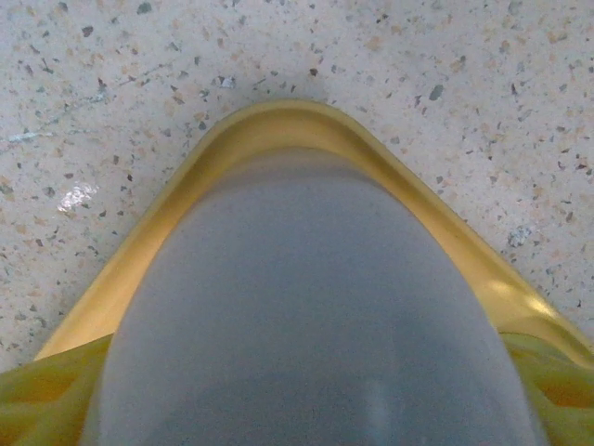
**Question:** What's the depth of the yellow tray at pixel column 278, row 117 in this frame?
A: 11.2 cm B: 7.6 cm C: 5.1 cm D: 16.5 cm
**Answer:** A

**Question:** The surface at column 144, row 188 and the pink mug at pixel column 316, row 316: which is further from the camera?
A: the surface at column 144, row 188 B: the pink mug at pixel column 316, row 316
**Answer:** A

**Question:** How far away from the viewer does the surface at column 529, row 218 sit?
A: 6.2 cm B: 28.6 cm C: 13.4 cm
**Answer:** C

